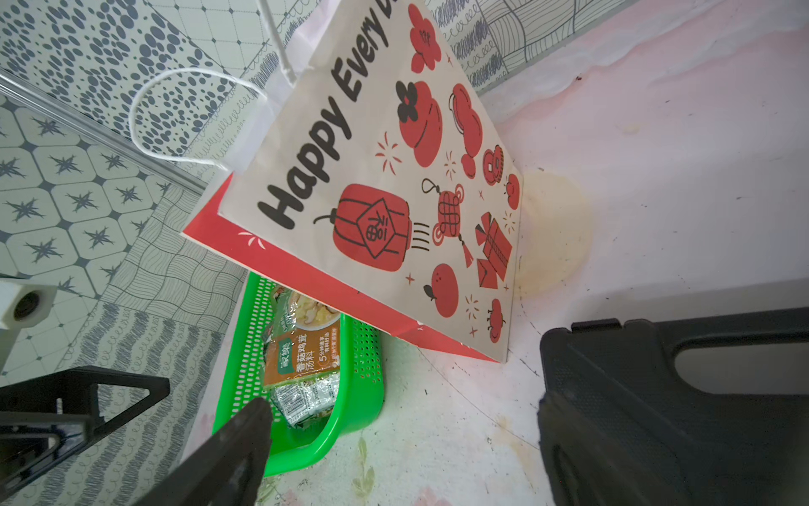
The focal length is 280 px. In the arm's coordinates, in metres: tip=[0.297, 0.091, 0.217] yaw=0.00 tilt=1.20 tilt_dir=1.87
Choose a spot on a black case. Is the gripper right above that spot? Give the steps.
Black case: pixel (644, 440)
Where the gripper would land: (557, 448)
Error right in the picture ≈ 0.060 m
Error up in the picture ≈ -0.001 m
Picture right, in the arm's axes = (cos(yaw), sin(yaw)) = (cos(0.00), sin(0.00)) = (1.000, 0.000)
Picture up, in the arm's axes = (-sin(yaw), cos(yaw)) = (0.000, 1.000)
Move = error right × picture right + error up × picture up = 0.060 × (1.000, 0.000) + (-0.001) × (0.000, 1.000) = (0.060, -0.001) m
Goal = tip + move = (0.297, 0.091) + (0.060, -0.001) = (0.357, 0.090) m
Length of the move = √(0.060² + (-0.001)²) = 0.060 m
Lined up (within 0.02 m)? 0.060 ≥ 0.02, so no
